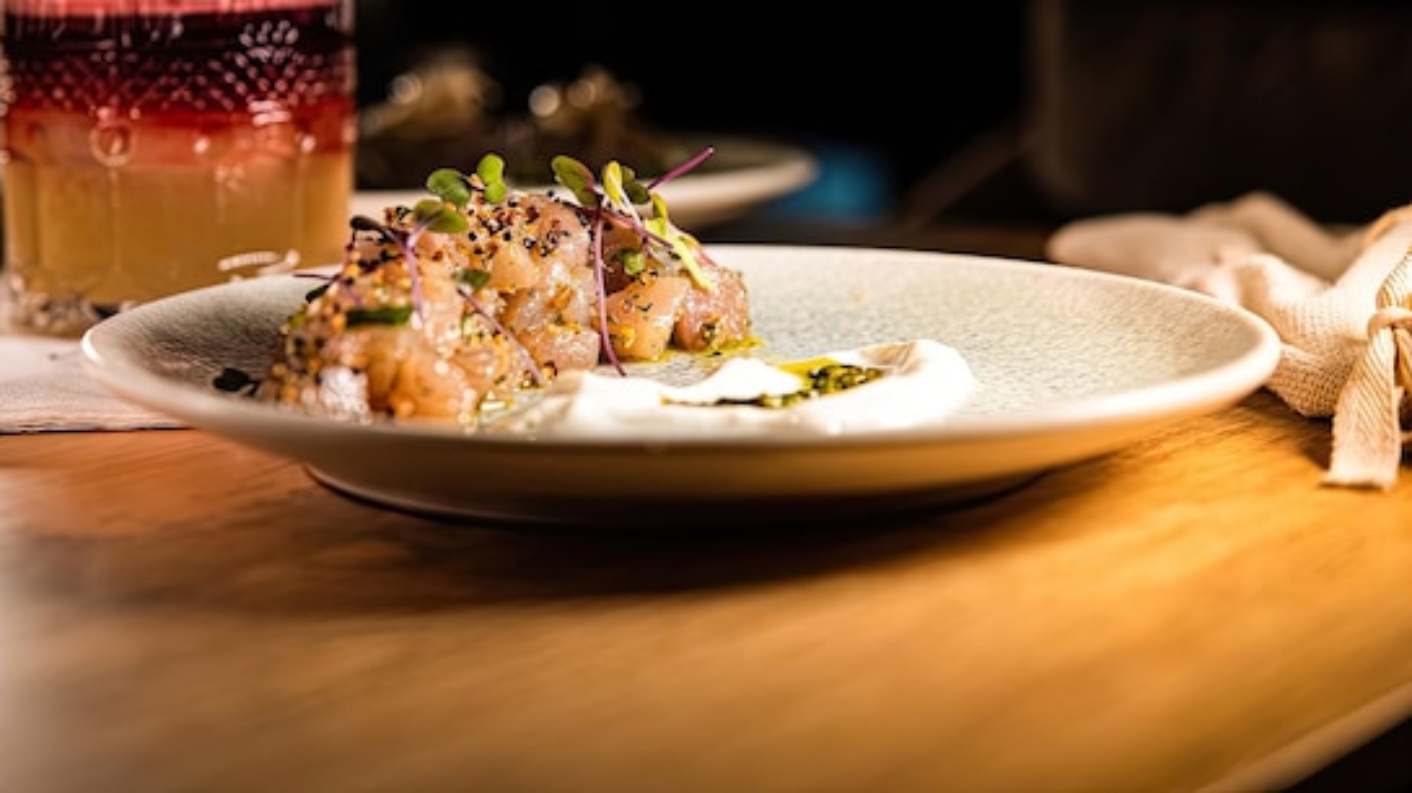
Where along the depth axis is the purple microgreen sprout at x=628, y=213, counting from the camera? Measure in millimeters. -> Approximately 796 millimeters
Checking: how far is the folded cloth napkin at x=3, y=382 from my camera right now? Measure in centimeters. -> Approximately 81.5 centimeters
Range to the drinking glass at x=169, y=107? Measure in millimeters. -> Approximately 886 millimeters
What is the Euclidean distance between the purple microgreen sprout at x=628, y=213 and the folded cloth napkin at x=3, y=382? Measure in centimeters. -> Approximately 15.0 centimeters
